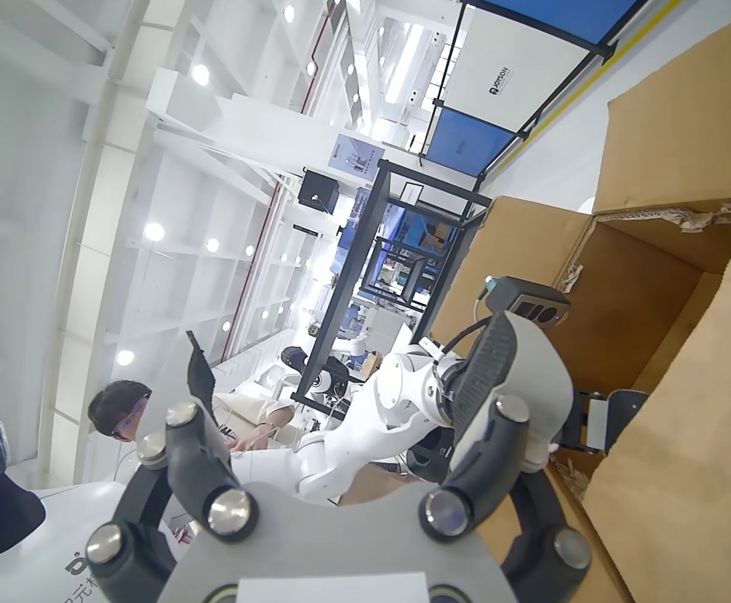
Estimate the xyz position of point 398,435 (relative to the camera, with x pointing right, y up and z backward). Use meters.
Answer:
(0.041, -0.179, -0.380)

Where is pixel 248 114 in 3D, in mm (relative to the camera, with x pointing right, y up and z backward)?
(-1415, 2207, -3310)

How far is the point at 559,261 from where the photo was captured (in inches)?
14.07

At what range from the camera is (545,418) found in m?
0.077

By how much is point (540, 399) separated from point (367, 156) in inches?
143.06

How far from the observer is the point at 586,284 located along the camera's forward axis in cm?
35.0

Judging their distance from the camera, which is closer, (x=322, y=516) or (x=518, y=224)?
(x=322, y=516)

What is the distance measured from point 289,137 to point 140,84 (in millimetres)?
1546

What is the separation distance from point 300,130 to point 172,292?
289.7 centimetres

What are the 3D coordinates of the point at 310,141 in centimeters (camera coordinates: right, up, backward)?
(-66.3, 183.8, -332.0)

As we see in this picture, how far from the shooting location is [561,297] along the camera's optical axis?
0.887 ft

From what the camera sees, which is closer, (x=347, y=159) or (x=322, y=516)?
(x=322, y=516)

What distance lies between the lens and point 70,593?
0.234 m

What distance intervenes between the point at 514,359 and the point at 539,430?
0.019 metres

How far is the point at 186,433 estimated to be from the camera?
71mm

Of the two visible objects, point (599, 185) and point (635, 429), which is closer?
point (635, 429)

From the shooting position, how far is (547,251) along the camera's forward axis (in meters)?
0.365

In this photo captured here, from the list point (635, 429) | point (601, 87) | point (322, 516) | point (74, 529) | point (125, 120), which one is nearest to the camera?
point (322, 516)

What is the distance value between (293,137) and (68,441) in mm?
4315

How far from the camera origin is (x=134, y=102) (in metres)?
2.649

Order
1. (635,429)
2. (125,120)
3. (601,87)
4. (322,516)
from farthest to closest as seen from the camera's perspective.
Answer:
(125,120) > (601,87) > (635,429) > (322,516)

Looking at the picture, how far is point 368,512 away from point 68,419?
15.023 feet

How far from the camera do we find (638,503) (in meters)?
0.168
